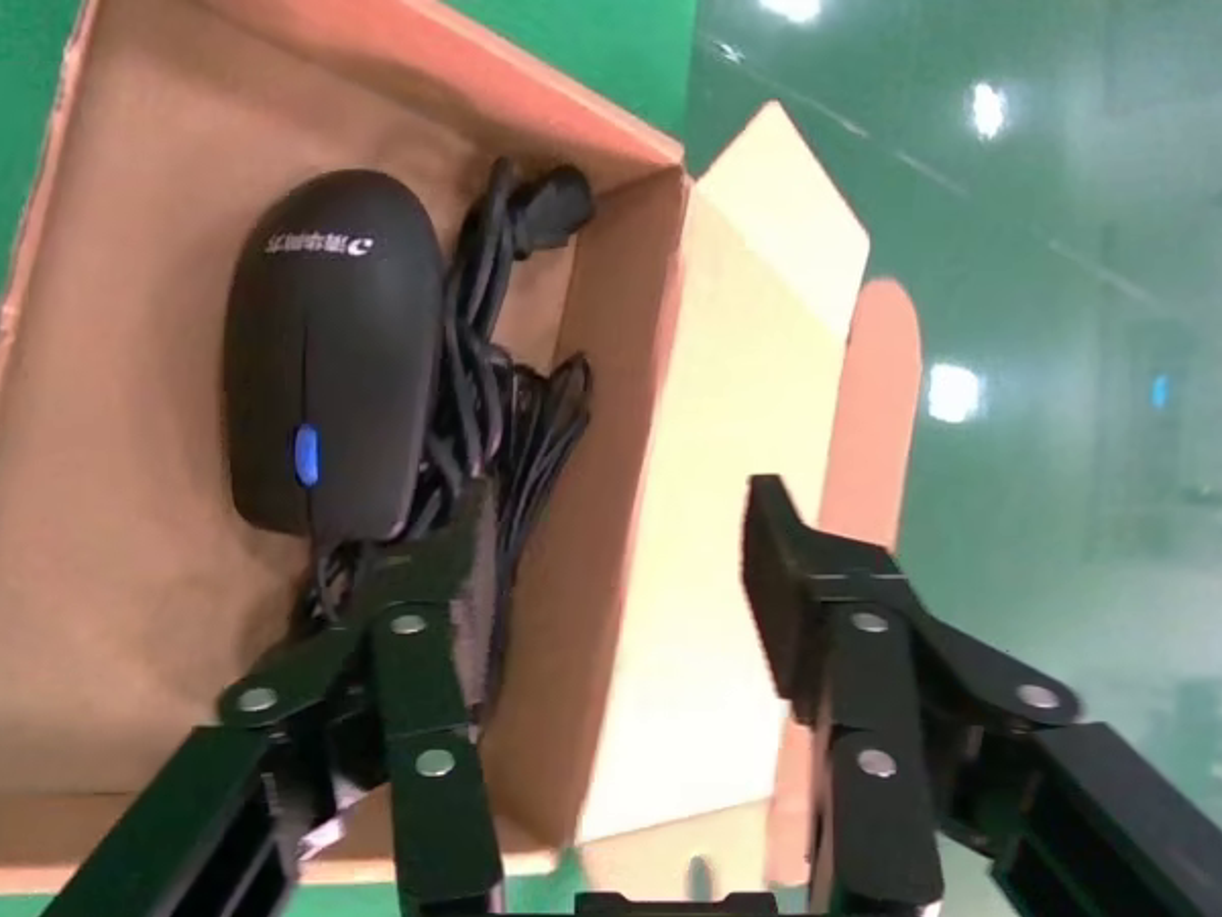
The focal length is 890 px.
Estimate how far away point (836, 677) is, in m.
0.104
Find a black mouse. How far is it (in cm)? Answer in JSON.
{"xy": [335, 320], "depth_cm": 20.4}
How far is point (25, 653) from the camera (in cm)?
19.1
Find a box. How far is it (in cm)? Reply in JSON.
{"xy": [113, 591], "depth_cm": 20.1}
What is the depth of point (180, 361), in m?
0.208
